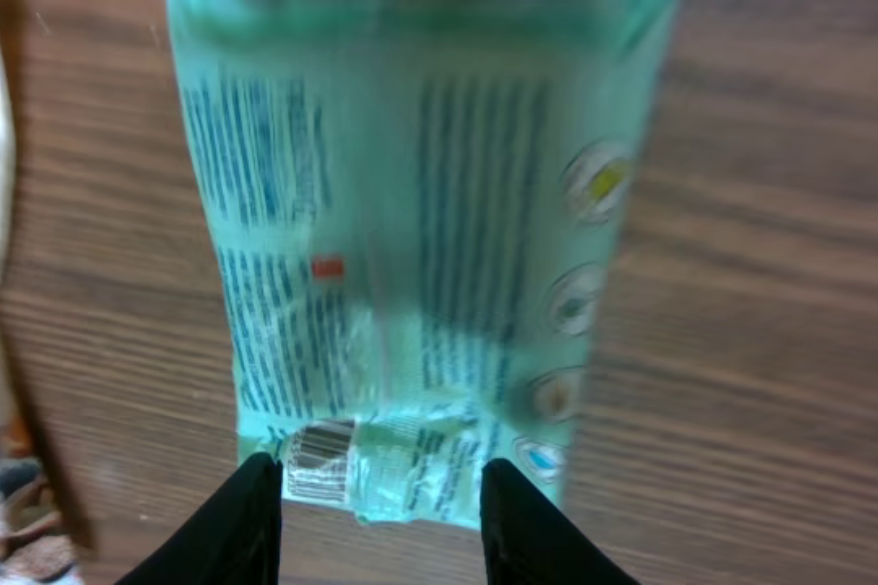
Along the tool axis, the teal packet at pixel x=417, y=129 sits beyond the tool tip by 3.3 centimeters.
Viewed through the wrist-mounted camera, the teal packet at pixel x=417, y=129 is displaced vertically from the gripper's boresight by 5.7 centimeters up.
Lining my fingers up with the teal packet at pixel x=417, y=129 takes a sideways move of 0.4 centimeters to the right.
